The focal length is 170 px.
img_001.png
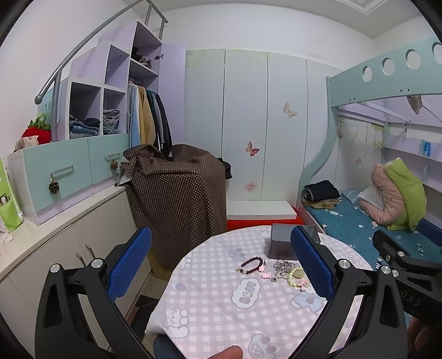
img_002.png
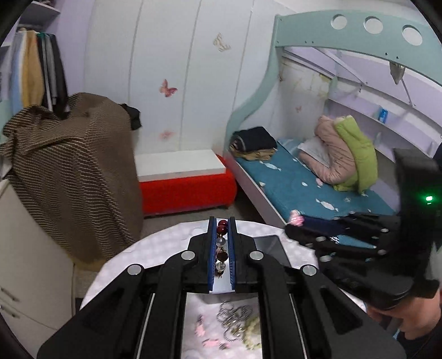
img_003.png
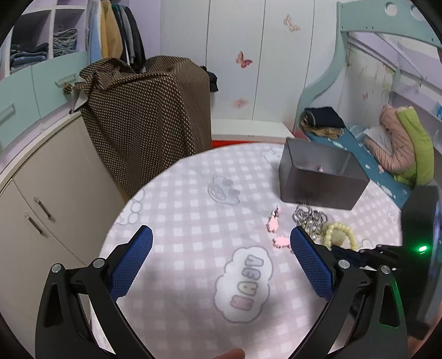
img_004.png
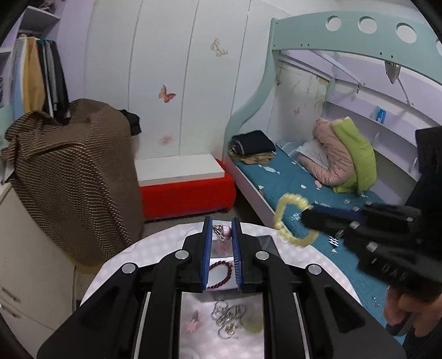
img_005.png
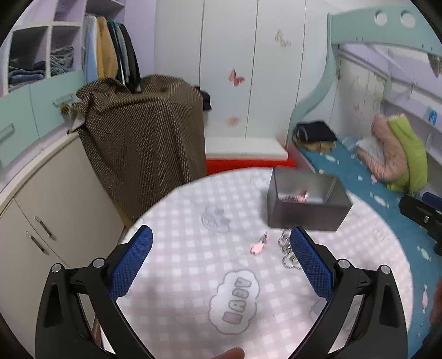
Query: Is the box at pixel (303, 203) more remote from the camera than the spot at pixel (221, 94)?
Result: no
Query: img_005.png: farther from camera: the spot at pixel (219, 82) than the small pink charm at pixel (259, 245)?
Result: yes
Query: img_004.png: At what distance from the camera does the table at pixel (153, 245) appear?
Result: I'd say 33 cm.
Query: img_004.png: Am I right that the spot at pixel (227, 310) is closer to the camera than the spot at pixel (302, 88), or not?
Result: yes
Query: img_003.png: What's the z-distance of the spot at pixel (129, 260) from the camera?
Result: Looks like 8 cm.
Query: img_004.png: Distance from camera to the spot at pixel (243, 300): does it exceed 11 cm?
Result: yes
